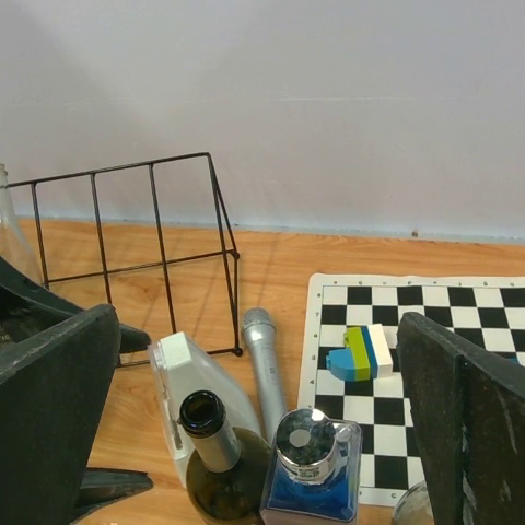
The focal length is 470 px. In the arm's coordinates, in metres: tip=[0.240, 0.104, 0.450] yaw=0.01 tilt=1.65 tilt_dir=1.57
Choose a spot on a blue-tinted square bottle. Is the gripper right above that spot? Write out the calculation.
Blue-tinted square bottle: at (312, 476)
Going straight down, the gripper lands at: (295, 483)
Offset right in the image ≈ 0.010 m
Offset up in the image ≈ 0.002 m
Image right, in the arm's axes = (cos(yaw), sin(yaw)) = (cos(0.01), sin(0.01)) = (1.000, 0.010)
Image up, in the arm's axes = (-sin(yaw), cos(yaw)) = (-0.010, 1.000)
Move = offset right × image right + offset up × image up = 0.010 × (1.000, 0.010) + 0.002 × (-0.010, 1.000) = (0.010, 0.002) m
New position = tip + move = (0.240, 0.104) + (0.010, 0.002) = (0.250, 0.106) m
Length of the move = √(0.010² + 0.002²) = 0.010 m
Lined up (within 0.02 m)? 0.010 < 0.02, so yes
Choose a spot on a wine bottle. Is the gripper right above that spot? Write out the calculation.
Wine bottle: at (229, 464)
Going straight down, the gripper lands at: (295, 483)
Offset right in the image ≈ -0.051 m
Offset up in the image ≈ 0.036 m
Image right, in the arm's axes = (cos(yaw), sin(yaw)) = (cos(0.01), sin(0.01)) = (1.000, 0.010)
Image up, in the arm's axes = (-sin(yaw), cos(yaw)) = (-0.010, 1.000)
Move = offset right × image right + offset up × image up = -0.051 × (1.000, 0.010) + 0.036 × (-0.010, 1.000) = (-0.051, 0.035) m
New position = tip + move = (0.240, 0.104) + (-0.051, 0.035) = (0.189, 0.139) m
Length of the move = √((-0.051)² + 0.035²) = 0.062 m
Lined up (within 0.02 m)? 0.062 ≥ 0.02, so no
